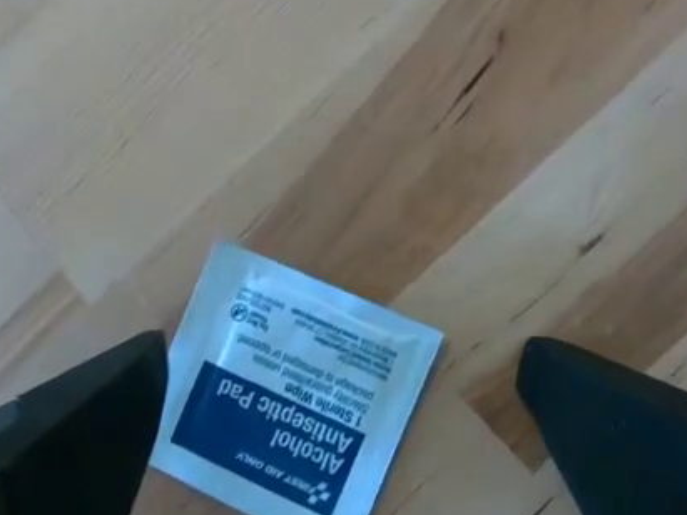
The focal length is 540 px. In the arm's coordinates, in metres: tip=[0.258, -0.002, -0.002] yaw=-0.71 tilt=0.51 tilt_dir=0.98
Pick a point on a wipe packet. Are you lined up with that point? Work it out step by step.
Wipe packet: pixel (301, 362)
Going straight down, the gripper lands at: (358, 361)
Error right in the image ≈ -0.011 m
Error up in the image ≈ -0.001 m
Image right, in the arm's axes = (cos(yaw), sin(yaw)) = (cos(-0.71), sin(-0.71)) = (0.758, -0.652)
Image up, in the arm's axes = (-sin(yaw), cos(yaw)) = (0.652, 0.758)
Move = error right * image right + error up * image up = -0.011 * (0.758, -0.652) + (-0.001) * (0.652, 0.758) = (-0.009, 0.006) m
New position = tip + move = (0.258, -0.002) + (-0.009, 0.006) = (0.249, 0.004) m
Distance to move = sqrt((-0.009)^2 + 0.006^2) = 0.011 m
Lined up (within 0.02 m)? 0.011 < 0.02, so yes
